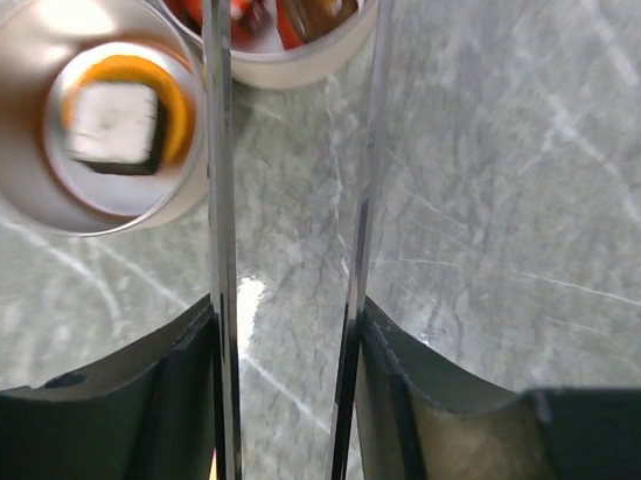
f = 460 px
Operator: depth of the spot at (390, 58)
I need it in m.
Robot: approximately 0.266 meters
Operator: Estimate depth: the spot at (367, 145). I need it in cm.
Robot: approximately 26.9 centimeters
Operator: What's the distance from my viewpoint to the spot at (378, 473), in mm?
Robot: approximately 87 millimeters
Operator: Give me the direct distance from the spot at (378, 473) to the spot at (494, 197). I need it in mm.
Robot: approximately 217 millimeters
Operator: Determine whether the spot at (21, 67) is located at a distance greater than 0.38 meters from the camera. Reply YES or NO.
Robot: NO
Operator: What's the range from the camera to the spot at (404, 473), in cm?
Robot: approximately 6.3 centimeters
